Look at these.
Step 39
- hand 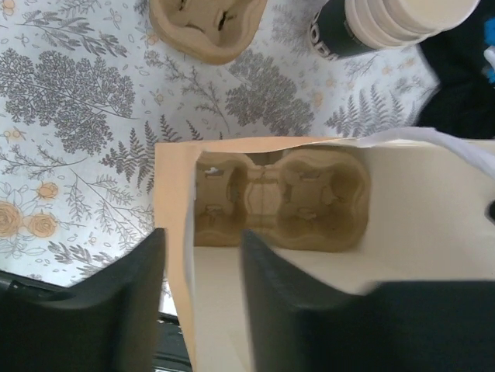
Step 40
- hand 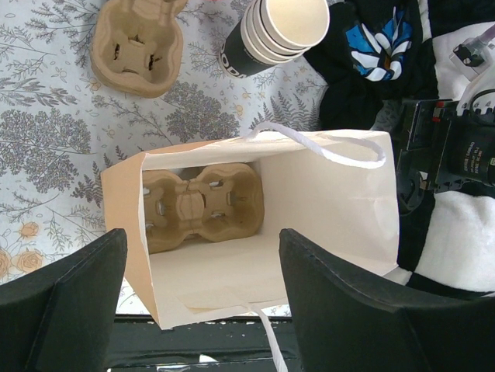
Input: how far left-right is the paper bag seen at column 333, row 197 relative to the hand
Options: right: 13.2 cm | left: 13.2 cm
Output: right: 13.2 cm
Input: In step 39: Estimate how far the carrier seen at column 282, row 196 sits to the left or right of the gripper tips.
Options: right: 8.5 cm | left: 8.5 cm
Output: right: 8.5 cm
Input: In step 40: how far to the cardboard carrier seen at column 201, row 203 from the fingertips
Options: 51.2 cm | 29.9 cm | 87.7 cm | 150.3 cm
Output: 29.9 cm
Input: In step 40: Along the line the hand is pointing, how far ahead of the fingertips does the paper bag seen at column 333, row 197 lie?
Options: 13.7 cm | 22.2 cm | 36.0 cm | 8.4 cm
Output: 13.7 cm
